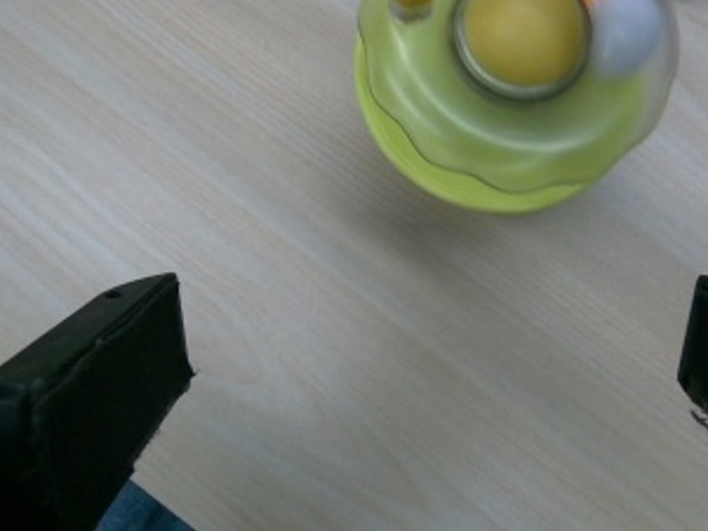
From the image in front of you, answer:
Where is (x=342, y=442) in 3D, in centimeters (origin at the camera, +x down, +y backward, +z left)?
(6.6, -19.0, 0.4)

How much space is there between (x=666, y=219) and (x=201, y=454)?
19.2 cm

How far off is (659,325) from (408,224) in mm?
98

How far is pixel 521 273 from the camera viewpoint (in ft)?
0.599

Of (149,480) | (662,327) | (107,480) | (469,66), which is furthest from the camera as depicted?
(149,480)

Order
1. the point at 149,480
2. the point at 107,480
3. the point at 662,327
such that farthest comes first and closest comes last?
the point at 149,480 → the point at 662,327 → the point at 107,480

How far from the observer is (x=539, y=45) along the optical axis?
0.123 meters

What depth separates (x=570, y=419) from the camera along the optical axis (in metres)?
0.181

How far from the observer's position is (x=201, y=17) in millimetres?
194

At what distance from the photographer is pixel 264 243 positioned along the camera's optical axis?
192 mm

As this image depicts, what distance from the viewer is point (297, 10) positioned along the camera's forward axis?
19.0 cm

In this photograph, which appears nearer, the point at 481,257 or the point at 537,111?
the point at 537,111

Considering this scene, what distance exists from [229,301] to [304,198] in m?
0.048

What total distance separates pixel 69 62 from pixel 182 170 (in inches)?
2.40

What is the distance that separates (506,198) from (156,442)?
0.511 feet

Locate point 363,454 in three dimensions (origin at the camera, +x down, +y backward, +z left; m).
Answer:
(0.070, -0.189, -0.004)

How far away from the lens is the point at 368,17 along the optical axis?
0.128 m

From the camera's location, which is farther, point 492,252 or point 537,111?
point 492,252

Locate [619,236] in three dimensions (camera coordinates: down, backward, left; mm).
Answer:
(-11, -179, -96)

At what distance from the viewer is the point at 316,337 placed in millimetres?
191

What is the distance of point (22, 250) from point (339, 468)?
14.7cm

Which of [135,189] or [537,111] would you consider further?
[135,189]

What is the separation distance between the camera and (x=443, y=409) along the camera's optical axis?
0.610ft
